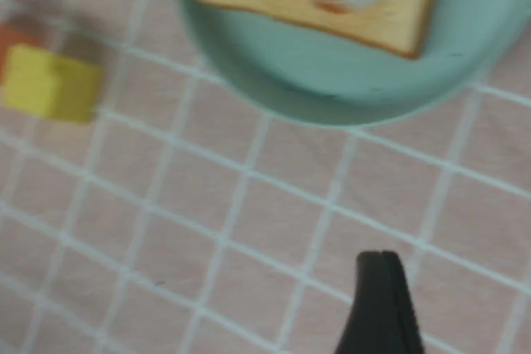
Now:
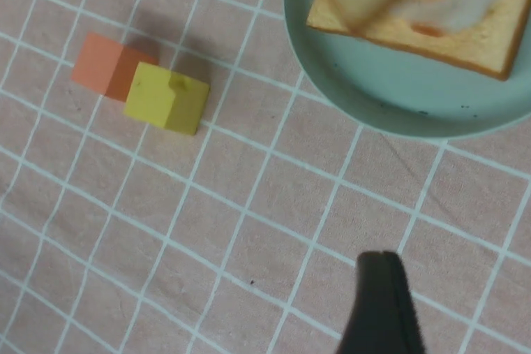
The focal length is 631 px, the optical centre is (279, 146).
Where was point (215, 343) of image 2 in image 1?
[123, 349]
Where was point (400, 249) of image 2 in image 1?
[315, 244]
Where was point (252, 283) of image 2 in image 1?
[159, 283]
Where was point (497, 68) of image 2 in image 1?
[406, 47]
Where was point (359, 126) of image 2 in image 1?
[265, 112]
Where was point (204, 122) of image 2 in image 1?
[96, 109]
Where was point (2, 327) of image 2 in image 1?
out of view
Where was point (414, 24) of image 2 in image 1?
[315, 0]
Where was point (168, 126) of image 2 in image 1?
[52, 115]
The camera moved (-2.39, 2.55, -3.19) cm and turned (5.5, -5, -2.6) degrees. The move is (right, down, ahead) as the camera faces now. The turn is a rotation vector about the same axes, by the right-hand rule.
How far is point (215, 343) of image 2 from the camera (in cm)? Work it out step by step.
In image 1: (123, 349)
Lens distortion: small
Without the rotation = (123, 349) rotated by (-5.5, 5, 2.6) degrees = (165, 407)
Shift in y = 407 - 343 = 64 px
Pixels from centre = 407 - 146 = 261 px
Depth = (focal length * move down - pixels from centre * move ahead) / shift = (631 * 2.55 - 261 * (-3.19)) / 64 = (1609.05 - (-832.59)) / 64 = 2441.64 / 64 = 38.2 cm
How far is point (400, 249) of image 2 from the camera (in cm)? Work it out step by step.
In image 1: (315, 244)
Lens distortion: small
Without the rotation = (315, 244) rotated by (-5.5, 5, 2.6) degrees = (366, 311)
Shift in y = 311 - 249 = 62 px
Pixels from centre = 311 - 146 = 165 px
Depth = (focal length * move down - pixels from centre * move ahead) / shift = (631 * 2.55 - 165 * (-3.19)) / 62 = (1609.05 - (-526.35)) / 62 = 2135.4 / 62 = 34.4 cm
